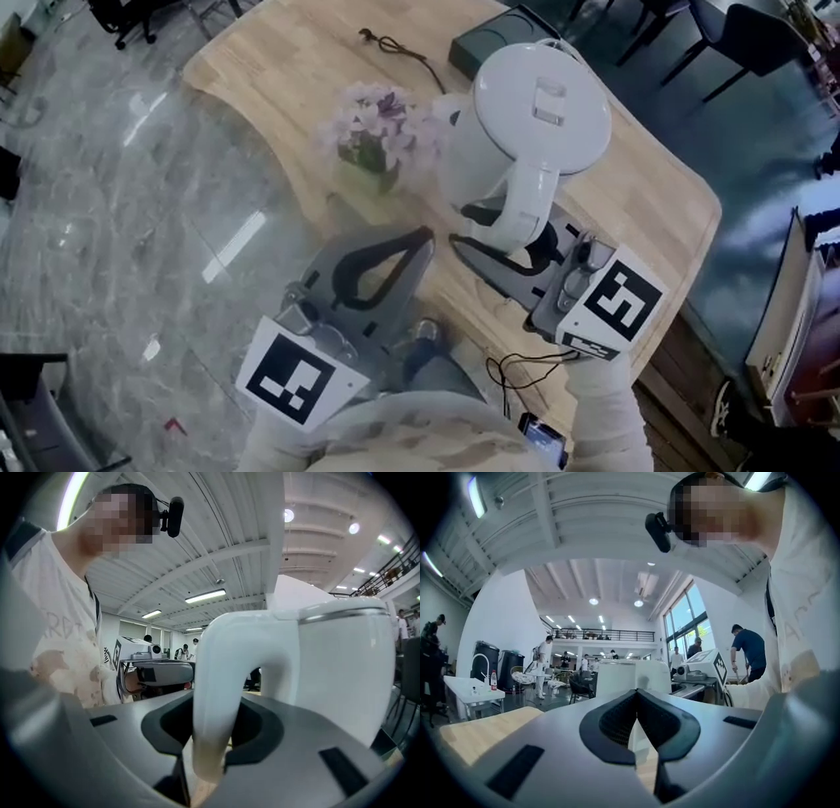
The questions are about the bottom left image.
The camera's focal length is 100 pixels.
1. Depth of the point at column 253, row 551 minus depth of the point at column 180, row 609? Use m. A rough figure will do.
-2.8 metres
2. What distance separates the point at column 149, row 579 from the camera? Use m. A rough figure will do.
2.1 metres
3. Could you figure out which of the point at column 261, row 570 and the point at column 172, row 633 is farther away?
The point at column 172, row 633
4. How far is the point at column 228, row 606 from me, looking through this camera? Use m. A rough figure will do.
3.4 metres
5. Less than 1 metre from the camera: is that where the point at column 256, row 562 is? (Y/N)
N
